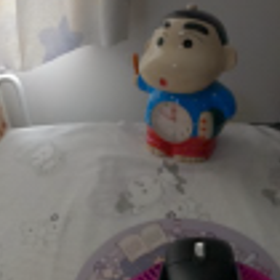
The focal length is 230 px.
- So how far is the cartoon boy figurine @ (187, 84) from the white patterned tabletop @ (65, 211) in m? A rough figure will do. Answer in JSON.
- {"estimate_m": 0.22}
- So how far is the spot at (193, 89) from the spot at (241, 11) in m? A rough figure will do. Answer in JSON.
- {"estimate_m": 0.39}
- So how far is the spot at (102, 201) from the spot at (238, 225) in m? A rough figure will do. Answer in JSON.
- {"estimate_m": 0.18}
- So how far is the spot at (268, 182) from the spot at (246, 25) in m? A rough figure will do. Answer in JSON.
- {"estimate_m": 0.43}
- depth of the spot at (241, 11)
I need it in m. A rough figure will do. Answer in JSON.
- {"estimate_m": 0.49}
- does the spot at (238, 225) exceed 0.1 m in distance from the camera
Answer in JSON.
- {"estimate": true}
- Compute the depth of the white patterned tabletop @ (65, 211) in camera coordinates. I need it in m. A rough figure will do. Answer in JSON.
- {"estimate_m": 0.29}
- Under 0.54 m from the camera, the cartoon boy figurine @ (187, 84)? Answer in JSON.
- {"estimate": true}
